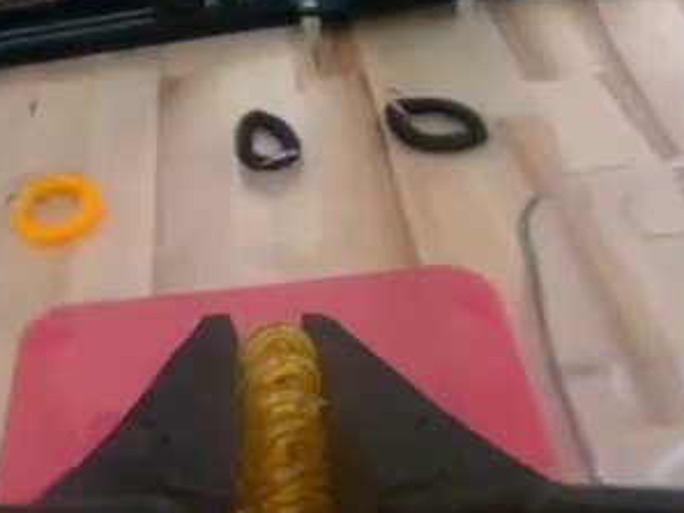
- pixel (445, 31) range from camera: 52.4 centimeters.
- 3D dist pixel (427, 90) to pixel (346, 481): 43.0 centimeters.
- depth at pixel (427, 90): 48.4 centimeters.
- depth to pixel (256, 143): 45.5 centimeters.
